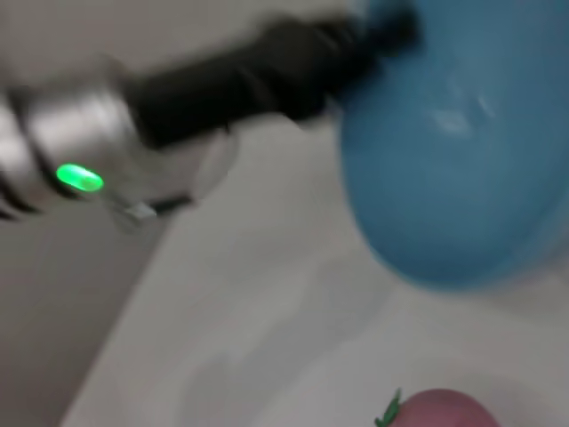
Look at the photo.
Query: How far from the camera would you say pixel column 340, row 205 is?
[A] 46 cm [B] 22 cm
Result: [A]
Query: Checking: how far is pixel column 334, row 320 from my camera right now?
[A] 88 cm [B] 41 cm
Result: [B]
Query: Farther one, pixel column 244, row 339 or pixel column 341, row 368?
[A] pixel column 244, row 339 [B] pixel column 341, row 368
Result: [A]
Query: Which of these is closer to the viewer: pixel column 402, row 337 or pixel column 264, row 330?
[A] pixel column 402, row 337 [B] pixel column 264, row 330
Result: [A]
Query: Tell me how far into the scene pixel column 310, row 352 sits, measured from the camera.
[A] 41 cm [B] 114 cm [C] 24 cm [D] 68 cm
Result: [A]
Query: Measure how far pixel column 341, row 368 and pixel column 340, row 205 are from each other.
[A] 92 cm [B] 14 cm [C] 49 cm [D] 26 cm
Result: [B]
